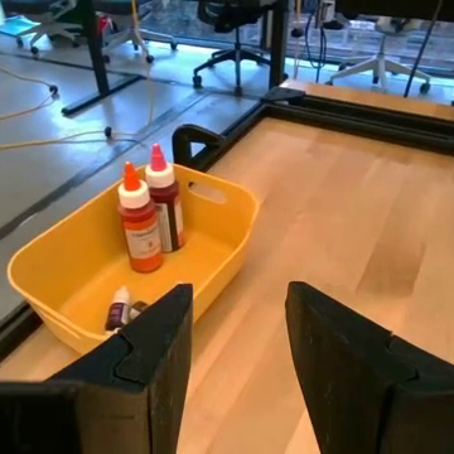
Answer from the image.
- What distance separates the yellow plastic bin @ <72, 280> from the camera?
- Estimated at 0.391m.
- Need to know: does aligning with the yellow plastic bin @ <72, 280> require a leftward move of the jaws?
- yes
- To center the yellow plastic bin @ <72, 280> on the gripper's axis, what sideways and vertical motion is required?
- It's 0.140m to the left and 0.123m down in the gripper's frame.
